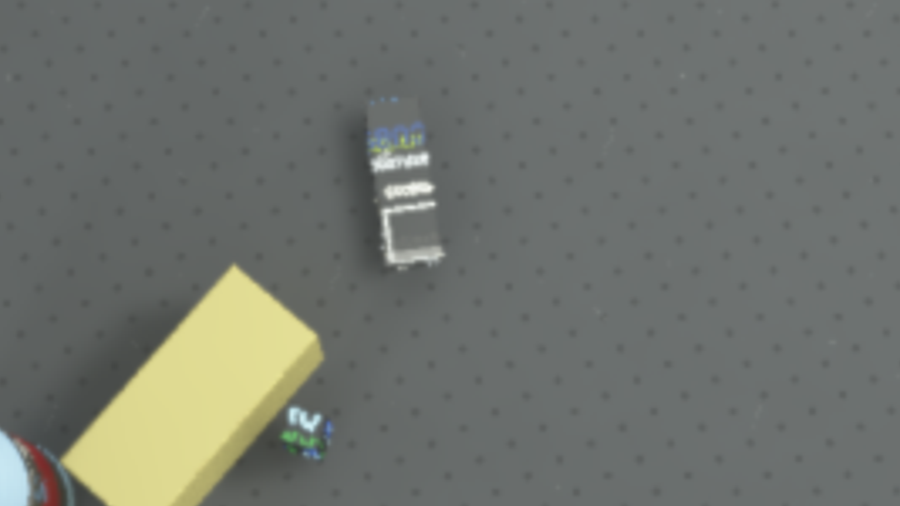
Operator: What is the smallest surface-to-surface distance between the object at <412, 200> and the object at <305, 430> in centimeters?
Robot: 8.4 centimeters.
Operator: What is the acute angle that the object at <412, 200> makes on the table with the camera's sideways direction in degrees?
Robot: 81 degrees.
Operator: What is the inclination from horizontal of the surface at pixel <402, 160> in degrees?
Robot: 0 degrees.
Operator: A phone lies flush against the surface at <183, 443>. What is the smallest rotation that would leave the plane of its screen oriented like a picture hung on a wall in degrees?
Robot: 90 degrees.
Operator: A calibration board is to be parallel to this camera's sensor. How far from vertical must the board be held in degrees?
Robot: 78 degrees.
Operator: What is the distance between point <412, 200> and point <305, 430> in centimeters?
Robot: 13.4 centimeters.
